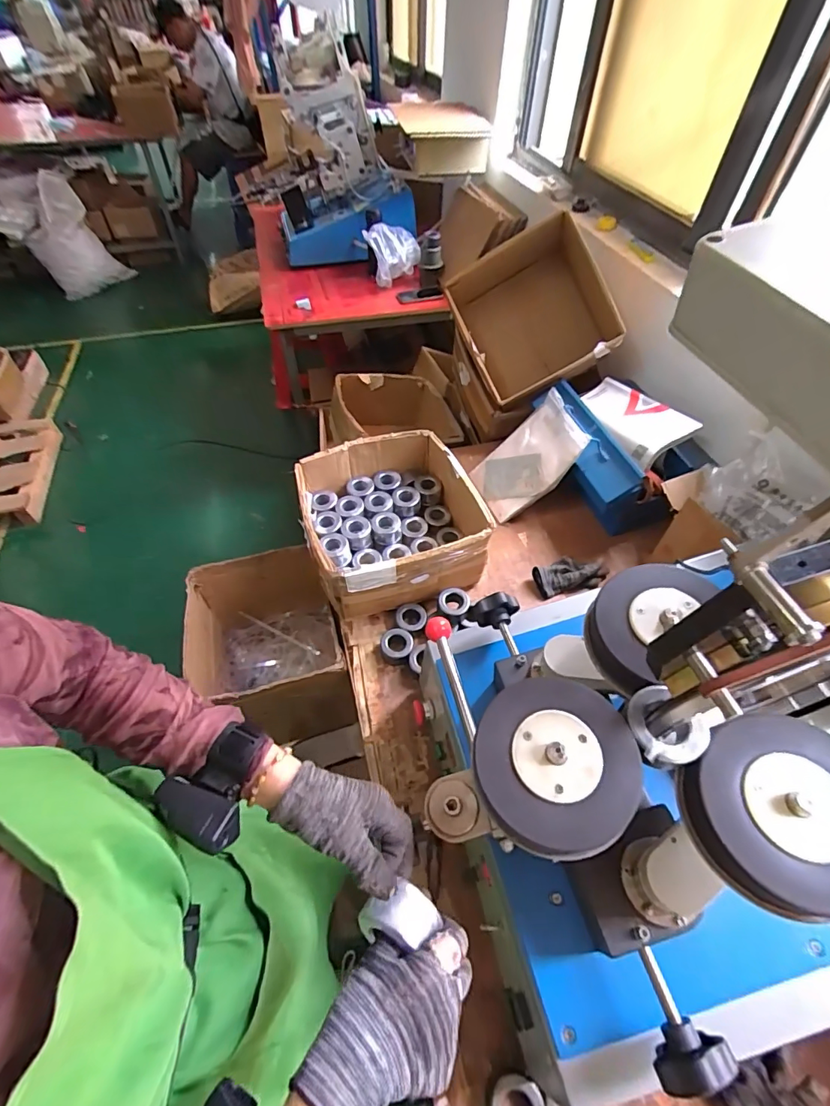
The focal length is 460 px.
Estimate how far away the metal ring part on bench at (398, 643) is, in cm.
87.9
